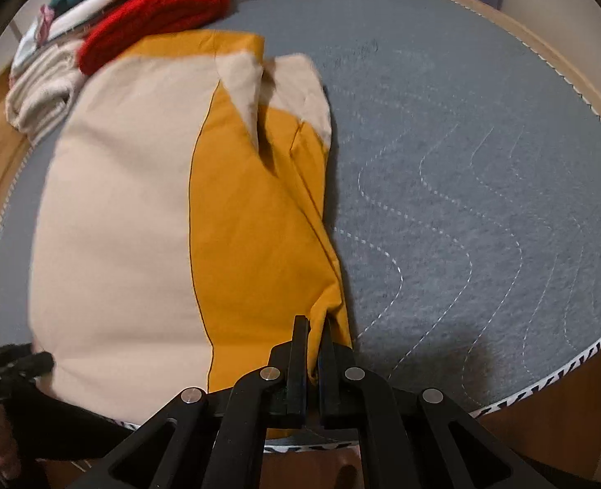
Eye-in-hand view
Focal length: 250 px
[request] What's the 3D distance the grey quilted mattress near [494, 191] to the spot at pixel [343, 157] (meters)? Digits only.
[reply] 0.137
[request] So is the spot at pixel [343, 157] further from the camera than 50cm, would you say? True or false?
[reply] False
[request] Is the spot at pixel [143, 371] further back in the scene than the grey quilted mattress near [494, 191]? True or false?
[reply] False
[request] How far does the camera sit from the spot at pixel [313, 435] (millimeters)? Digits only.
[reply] 119
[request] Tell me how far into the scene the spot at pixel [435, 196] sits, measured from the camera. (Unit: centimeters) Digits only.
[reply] 17.6
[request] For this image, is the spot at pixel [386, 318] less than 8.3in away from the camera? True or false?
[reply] True
